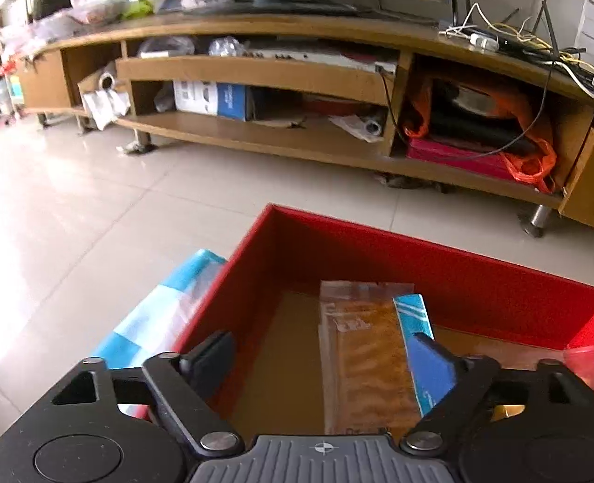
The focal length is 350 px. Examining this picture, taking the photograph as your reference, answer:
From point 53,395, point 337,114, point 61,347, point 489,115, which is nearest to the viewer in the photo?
point 53,395

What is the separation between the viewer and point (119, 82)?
0.87 meters

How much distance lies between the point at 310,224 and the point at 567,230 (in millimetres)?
883

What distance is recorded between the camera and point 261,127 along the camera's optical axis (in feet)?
2.62

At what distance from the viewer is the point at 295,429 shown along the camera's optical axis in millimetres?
188

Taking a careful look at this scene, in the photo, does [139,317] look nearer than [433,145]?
Yes

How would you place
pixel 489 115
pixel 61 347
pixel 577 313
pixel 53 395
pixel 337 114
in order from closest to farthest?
1. pixel 53 395
2. pixel 577 313
3. pixel 61 347
4. pixel 489 115
5. pixel 337 114

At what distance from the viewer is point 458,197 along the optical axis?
81.3 cm

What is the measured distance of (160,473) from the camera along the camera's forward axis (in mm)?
48

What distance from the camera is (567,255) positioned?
26.46 inches

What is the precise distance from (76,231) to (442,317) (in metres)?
0.80

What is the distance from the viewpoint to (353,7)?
71.1 centimetres

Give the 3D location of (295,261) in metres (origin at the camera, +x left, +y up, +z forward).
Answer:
(0.001, -0.015, 0.253)

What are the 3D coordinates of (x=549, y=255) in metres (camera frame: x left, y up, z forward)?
(-0.595, -0.027, 0.669)

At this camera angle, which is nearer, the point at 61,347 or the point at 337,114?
the point at 61,347

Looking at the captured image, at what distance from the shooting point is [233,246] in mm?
681

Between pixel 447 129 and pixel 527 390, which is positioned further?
pixel 447 129

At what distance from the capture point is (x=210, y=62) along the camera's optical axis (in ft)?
2.16

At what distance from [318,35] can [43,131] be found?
1340 mm

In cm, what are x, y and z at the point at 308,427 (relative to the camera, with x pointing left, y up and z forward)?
(-0.5, -11.1, 18.9)

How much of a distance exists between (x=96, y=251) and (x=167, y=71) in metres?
0.44

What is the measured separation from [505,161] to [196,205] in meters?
0.68

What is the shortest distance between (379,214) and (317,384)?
590 millimetres
